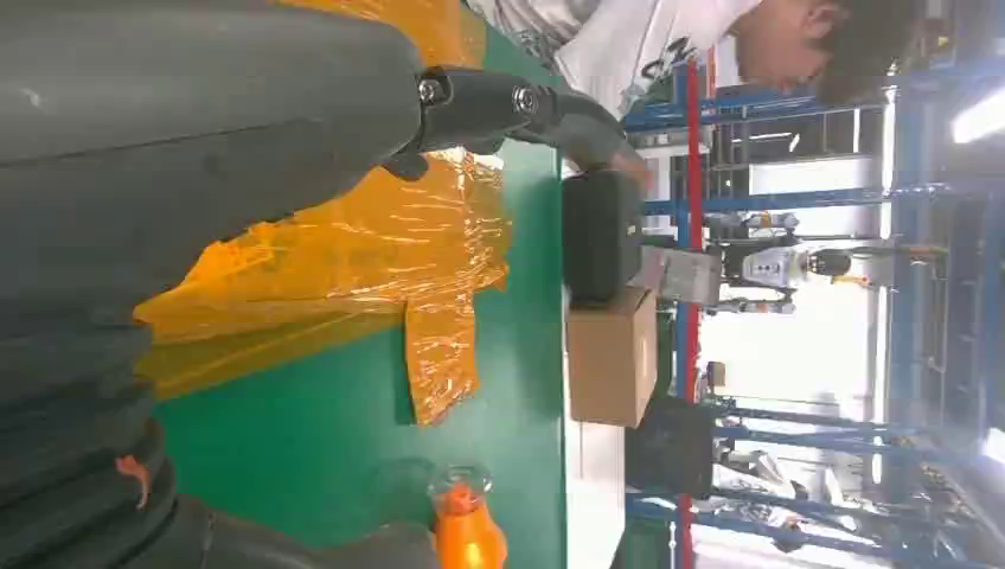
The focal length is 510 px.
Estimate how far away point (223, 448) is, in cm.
28.9
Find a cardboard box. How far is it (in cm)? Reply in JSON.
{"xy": [612, 332], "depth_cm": 85.8}
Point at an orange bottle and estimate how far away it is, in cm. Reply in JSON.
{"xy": [469, 534], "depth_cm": 47.0}
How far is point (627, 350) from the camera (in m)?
0.856
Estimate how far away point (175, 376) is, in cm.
26.5
